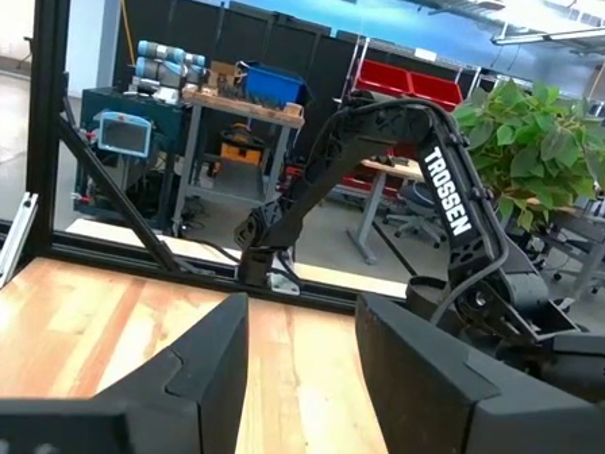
Could you check which is nearer to the camera, pixel 93,50 or pixel 15,254? Reply in plain English.
Answer: It looks like pixel 15,254 is nearer.
i need the depth for pixel 270,42
Reply in plain English.
Answer: The camera is 4.44 meters from pixel 270,42.
Depth estimate for pixel 300,242, please. Reply in plain English.
Answer: About 3.42 meters.
How much more depth does pixel 554,57 have than pixel 70,173? Reply in plain English.
Answer: My estimate is 2.02 meters.
Compute the depth of pixel 330,42 in camera coordinates. Reply in plain English.
Answer: The depth is 4.44 meters.
Calculate the distance from pixel 554,57 to pixel 93,50. Reply in plain English.
Answer: The distance is about 4.95 meters.
Taking depth into account, what's the distance between pixel 15,254 and pixel 270,42? Reply in plain English.
Answer: Approximately 4.30 meters.
